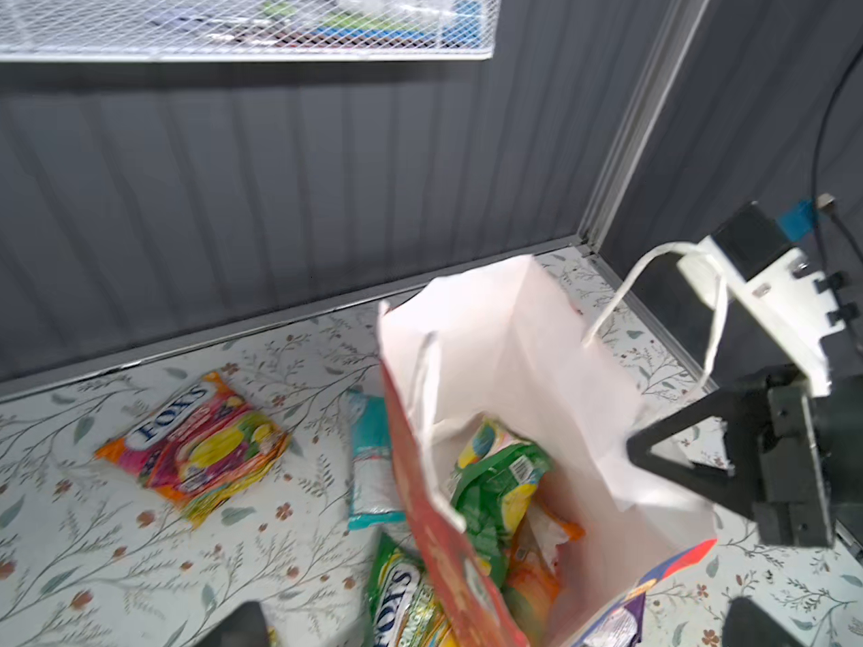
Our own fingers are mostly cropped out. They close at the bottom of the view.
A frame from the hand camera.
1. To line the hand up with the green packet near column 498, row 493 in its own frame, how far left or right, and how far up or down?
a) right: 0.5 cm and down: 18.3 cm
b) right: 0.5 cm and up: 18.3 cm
a) right: 0.5 cm and down: 18.3 cm
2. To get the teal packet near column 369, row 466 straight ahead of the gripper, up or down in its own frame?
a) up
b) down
b) down
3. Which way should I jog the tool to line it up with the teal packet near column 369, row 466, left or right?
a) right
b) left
b) left
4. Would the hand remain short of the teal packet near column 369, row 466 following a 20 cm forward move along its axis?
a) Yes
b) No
a) Yes
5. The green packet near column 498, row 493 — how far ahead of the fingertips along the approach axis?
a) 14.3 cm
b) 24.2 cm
b) 24.2 cm
